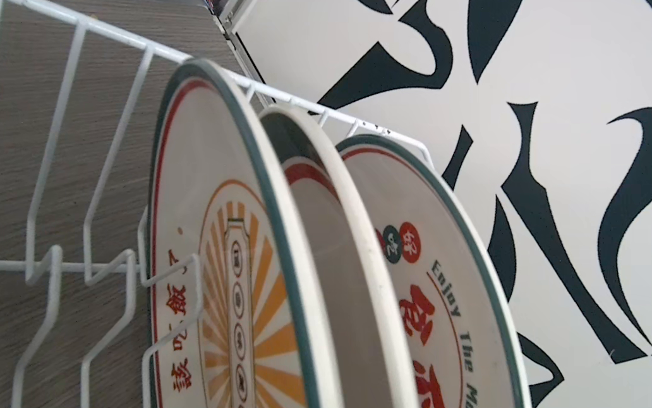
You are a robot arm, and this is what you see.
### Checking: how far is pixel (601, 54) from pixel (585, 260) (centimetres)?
14.7 cm.

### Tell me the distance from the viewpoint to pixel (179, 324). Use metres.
0.196 m.

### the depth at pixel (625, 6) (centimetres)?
28.2 cm.

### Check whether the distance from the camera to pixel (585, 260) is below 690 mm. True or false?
True.

